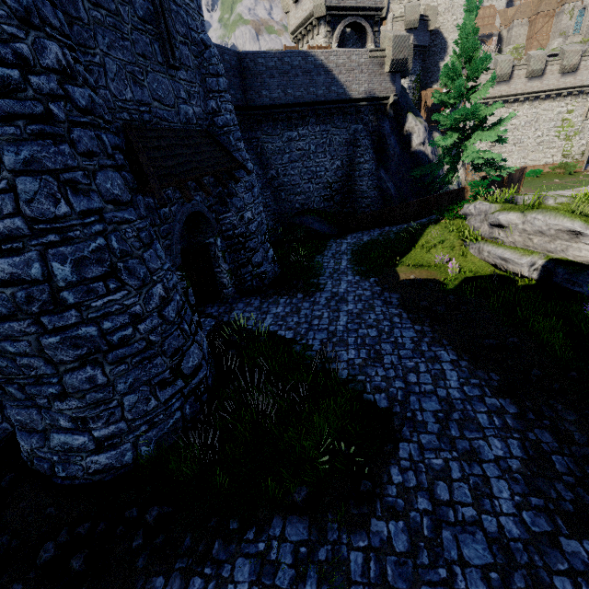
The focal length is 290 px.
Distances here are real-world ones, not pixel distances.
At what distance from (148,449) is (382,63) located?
23984mm

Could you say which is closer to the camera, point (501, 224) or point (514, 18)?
point (501, 224)

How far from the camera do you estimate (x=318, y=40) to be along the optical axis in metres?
21.8

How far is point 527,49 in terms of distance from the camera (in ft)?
204

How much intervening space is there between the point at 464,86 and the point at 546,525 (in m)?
21.1

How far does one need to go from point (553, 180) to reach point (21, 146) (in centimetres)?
4179

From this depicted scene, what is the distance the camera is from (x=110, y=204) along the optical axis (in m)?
5.41

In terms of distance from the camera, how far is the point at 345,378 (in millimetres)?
7961

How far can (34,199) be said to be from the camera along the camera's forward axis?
4.47 m

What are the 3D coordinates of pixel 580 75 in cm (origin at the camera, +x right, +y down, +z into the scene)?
(2900, -2218, 2989)

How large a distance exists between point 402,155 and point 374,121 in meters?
3.25

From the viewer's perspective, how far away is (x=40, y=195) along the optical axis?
14.7 ft

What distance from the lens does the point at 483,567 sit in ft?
14.2

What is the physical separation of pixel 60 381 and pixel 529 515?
8406 millimetres

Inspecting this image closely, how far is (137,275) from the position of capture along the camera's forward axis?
5648 millimetres

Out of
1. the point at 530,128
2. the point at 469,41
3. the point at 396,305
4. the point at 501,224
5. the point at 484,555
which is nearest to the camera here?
the point at 484,555

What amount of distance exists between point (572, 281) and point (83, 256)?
1339 cm

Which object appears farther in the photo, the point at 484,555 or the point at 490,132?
the point at 490,132

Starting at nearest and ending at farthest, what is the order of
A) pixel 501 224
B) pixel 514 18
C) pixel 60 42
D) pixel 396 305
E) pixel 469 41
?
pixel 60 42 → pixel 396 305 → pixel 501 224 → pixel 469 41 → pixel 514 18

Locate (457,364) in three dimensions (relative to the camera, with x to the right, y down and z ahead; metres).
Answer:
(4.37, 1.88, 7.88)

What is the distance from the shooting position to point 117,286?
5.33m

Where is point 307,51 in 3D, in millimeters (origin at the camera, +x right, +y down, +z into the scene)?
(783, -14230, 17281)

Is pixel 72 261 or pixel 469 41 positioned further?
pixel 469 41
